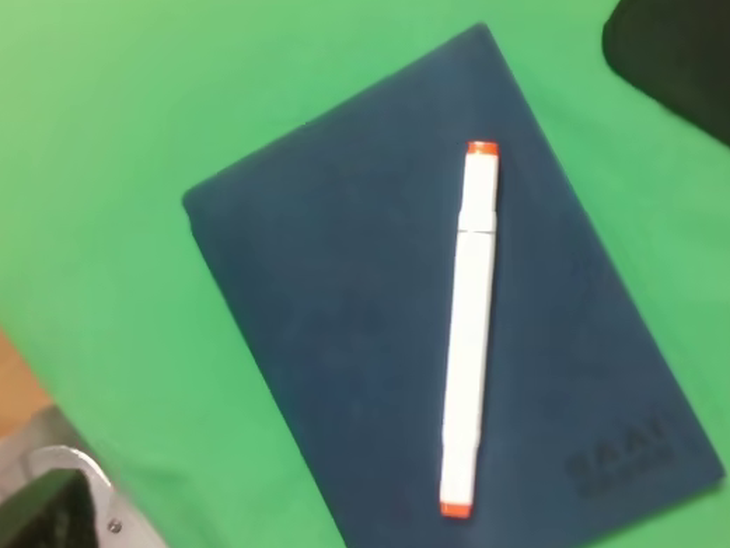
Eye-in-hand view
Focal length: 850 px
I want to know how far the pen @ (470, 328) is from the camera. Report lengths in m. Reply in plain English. Around 0.369 m.
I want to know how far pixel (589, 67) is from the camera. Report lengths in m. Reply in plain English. Around 0.375 m.
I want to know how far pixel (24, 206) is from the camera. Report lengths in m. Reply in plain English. Around 0.415 m.
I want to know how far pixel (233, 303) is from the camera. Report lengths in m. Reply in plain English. Around 0.396 m.
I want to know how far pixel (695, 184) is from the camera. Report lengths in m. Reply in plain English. Around 0.367 m.
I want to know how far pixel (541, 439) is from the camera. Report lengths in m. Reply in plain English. Around 0.365 m.
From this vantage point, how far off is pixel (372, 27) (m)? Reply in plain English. It's about 0.390 m away.
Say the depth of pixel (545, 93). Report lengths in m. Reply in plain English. Somewhere near 0.378 m.
